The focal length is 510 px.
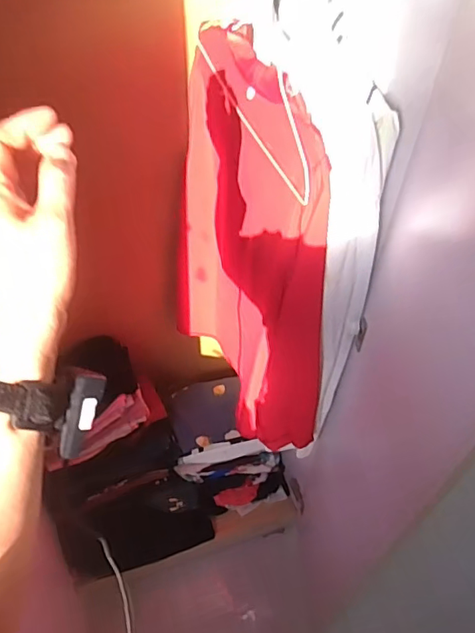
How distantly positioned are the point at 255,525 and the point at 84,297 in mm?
865

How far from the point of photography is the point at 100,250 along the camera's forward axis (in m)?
1.188

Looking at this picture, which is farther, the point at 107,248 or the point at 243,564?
the point at 243,564

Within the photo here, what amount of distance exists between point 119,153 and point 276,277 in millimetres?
482

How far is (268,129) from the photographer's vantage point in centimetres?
76.2

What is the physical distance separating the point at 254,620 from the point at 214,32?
4.968 ft

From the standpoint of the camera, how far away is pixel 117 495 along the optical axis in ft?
4.313

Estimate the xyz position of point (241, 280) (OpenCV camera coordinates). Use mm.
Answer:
(4, -60, 1009)

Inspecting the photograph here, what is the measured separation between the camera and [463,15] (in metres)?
0.569

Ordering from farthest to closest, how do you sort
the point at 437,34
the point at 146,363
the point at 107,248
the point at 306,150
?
the point at 146,363 > the point at 107,248 > the point at 306,150 > the point at 437,34

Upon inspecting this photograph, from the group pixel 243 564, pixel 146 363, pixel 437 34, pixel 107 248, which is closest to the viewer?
pixel 437 34

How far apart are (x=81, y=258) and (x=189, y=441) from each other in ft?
1.765

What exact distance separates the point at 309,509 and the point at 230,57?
1067 millimetres

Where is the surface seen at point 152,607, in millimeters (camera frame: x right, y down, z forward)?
(-239, 816, 1311)

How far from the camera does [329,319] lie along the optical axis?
2.737 feet

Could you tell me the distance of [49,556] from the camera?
1229 millimetres

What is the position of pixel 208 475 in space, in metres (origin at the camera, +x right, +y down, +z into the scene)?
(-0.086, 0.460, 1.424)

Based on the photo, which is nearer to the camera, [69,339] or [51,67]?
[51,67]

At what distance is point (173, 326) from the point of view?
1350 millimetres

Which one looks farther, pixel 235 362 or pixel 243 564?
pixel 243 564

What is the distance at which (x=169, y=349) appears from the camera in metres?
1.372

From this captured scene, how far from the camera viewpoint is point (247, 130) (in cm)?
82.7

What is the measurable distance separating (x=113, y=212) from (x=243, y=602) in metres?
1.210
